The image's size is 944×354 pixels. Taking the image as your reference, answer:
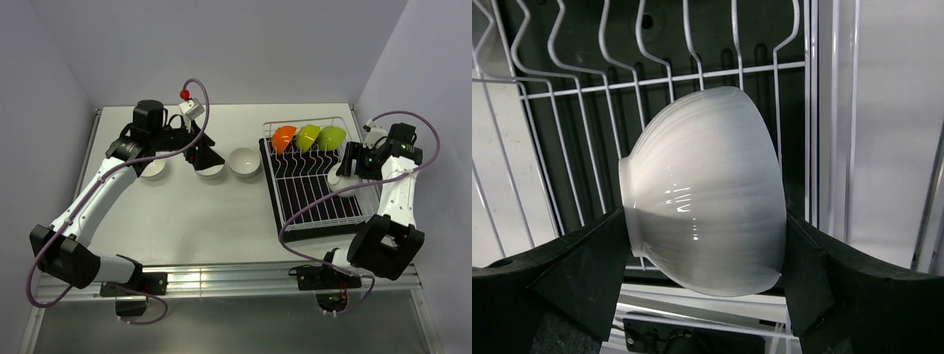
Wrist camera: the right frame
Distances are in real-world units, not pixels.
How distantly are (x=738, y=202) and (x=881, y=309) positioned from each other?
69 mm

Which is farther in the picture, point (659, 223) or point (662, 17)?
point (662, 17)

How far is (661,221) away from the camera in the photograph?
0.402 feet

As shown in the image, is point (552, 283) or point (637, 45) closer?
point (552, 283)

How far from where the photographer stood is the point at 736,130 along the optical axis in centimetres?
12.3

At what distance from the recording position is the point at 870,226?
294mm

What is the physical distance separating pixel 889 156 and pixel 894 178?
0.076ft

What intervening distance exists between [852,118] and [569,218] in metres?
0.318

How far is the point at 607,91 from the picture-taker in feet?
0.939

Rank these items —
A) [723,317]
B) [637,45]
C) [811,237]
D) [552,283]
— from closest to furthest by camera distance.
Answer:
[552,283] → [811,237] → [637,45] → [723,317]

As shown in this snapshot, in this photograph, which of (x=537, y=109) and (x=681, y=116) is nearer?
(x=681, y=116)

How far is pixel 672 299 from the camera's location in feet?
1.247

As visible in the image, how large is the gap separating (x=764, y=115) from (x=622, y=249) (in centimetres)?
18.2

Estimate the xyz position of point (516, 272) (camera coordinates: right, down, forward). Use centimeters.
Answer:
(-4.5, 2.2, 6.6)

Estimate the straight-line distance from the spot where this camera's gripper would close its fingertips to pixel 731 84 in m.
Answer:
0.151

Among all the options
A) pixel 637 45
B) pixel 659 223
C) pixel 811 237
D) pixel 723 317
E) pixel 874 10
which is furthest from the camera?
pixel 723 317

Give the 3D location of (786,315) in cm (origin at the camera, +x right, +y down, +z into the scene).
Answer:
(8.7, 16.7, 34.4)

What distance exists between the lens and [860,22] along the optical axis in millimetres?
244

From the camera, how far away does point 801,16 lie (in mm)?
229

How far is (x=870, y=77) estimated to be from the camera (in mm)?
255

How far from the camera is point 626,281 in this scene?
0.342m

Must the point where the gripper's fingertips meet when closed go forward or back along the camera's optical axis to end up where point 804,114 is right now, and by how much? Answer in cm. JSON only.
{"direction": "forward", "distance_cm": 10.5}

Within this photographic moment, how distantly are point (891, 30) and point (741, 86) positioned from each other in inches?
5.24

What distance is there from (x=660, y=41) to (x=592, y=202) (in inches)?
7.30

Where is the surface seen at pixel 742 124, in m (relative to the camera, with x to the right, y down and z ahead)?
(0.012, -0.022, 0.125)

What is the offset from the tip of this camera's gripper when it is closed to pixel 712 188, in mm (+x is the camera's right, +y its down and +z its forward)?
(5, -13, -31)

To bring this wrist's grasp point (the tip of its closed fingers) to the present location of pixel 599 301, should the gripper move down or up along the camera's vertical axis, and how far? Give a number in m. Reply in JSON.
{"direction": "down", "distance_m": 0.027}
